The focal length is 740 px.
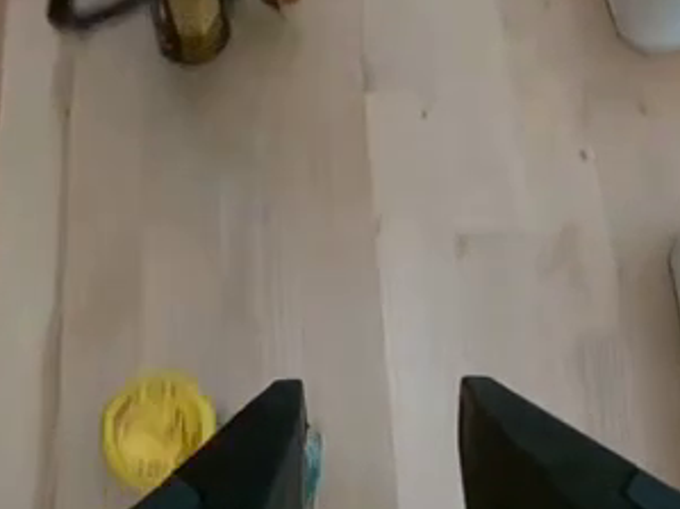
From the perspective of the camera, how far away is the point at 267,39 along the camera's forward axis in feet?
1.595

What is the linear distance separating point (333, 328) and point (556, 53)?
0.236 m

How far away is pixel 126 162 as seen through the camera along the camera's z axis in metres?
0.455

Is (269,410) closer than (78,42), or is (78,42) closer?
(269,410)

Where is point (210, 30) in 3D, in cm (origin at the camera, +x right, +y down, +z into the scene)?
(-8.0, -13.7, 45.3)

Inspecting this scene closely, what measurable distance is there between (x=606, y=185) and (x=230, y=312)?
0.243m

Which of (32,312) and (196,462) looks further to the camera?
(32,312)

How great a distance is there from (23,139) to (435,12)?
0.918ft

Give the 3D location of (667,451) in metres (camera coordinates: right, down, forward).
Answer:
(0.182, 0.110, 0.412)

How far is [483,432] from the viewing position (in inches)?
3.60

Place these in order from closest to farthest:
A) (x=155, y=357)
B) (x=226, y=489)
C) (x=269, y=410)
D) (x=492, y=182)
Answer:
(x=226, y=489), (x=269, y=410), (x=155, y=357), (x=492, y=182)

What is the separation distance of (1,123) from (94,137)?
61 mm

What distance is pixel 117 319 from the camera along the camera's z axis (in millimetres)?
423

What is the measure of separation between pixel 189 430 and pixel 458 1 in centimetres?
34.4

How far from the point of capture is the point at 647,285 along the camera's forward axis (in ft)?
1.452

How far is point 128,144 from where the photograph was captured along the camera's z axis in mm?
459

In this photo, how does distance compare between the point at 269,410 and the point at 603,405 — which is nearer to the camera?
the point at 269,410

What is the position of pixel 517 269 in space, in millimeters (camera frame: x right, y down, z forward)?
(105, 9, 442)

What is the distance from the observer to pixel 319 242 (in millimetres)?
443

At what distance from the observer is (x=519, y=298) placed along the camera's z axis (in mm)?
437

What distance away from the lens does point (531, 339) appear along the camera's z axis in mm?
429

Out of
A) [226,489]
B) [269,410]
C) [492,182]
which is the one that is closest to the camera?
[226,489]

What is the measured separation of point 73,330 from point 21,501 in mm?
98
